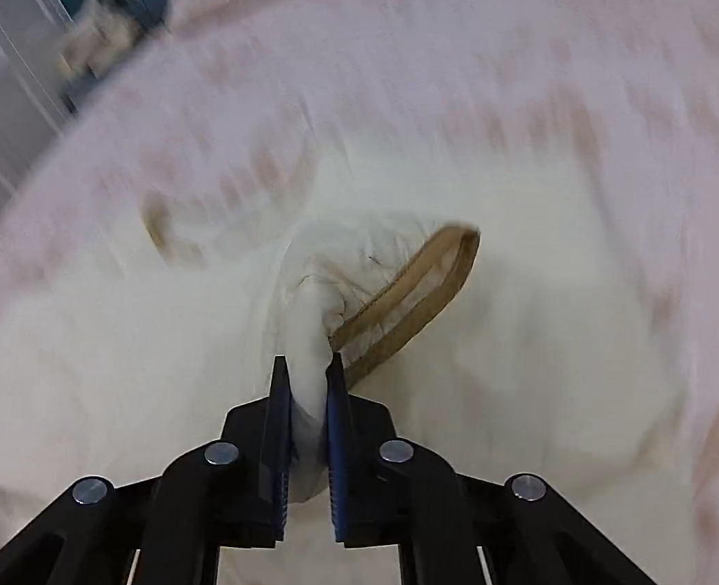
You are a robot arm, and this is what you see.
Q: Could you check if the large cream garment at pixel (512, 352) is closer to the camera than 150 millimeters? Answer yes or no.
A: no
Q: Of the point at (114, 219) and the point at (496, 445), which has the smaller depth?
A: point at (496, 445)
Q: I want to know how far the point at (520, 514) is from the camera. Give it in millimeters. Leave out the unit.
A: 68
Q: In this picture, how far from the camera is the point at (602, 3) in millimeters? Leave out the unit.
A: 462
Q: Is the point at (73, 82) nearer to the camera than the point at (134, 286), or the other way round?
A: point at (134, 286)
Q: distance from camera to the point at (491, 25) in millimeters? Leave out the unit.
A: 478
